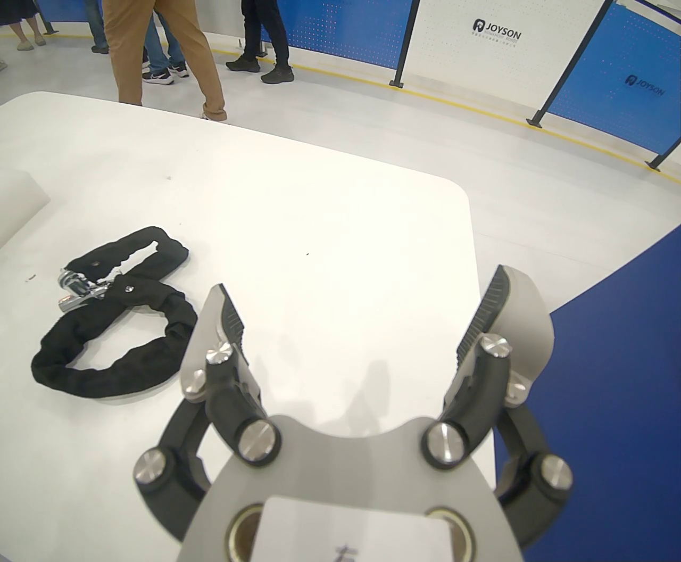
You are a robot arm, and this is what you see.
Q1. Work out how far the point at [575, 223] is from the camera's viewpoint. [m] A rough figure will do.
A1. 1.6

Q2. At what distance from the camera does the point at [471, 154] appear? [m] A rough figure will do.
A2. 1.9

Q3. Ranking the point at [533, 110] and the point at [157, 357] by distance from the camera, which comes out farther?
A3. point at [533, 110]

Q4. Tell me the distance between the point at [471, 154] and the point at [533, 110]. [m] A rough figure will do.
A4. 1.2

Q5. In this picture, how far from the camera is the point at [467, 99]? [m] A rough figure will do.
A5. 2.5

